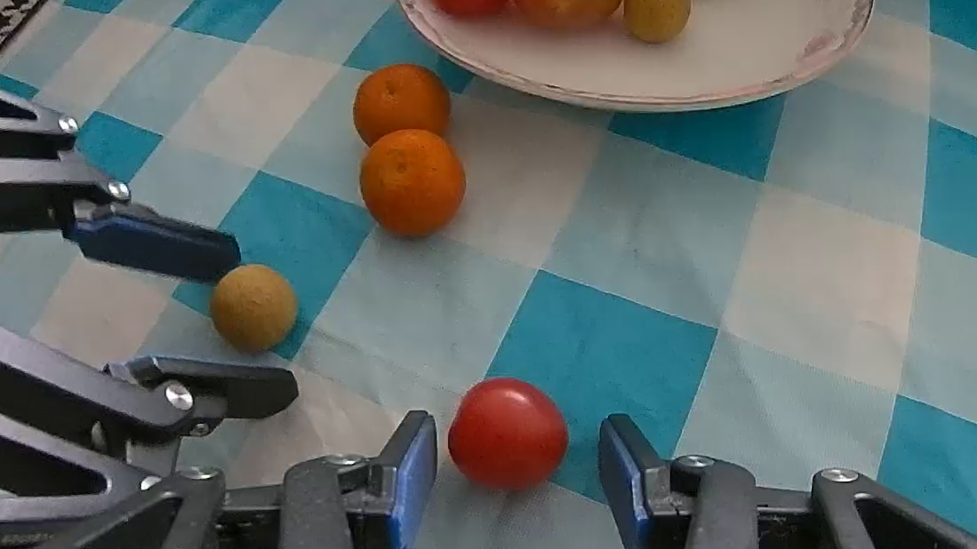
[request] Using the usual image convention with the origin at the top-left corner, which has a greater row index: the red cherry tomato seen at <508, 434> or the longan?
[reply] The red cherry tomato.
[request] Which of the red cherry tomato seen at <508, 434> or the longan would a wiper moving upward from the image's bottom border reach sooner?
[reply] The red cherry tomato.
[request] Suppose the longan gets flicked horizontally so it crosses the whole picture before leaving. Does it go left or right?
[reply] Right.
[request] Going straight to the longan from the red cherry tomato seen at <508, 434>, does the wrist move toward the image's right or left side?
[reply] Left.
[request] Which side border of the image, right or left, has less space between it and the plate seen at <780, 51>?
[reply] Right.
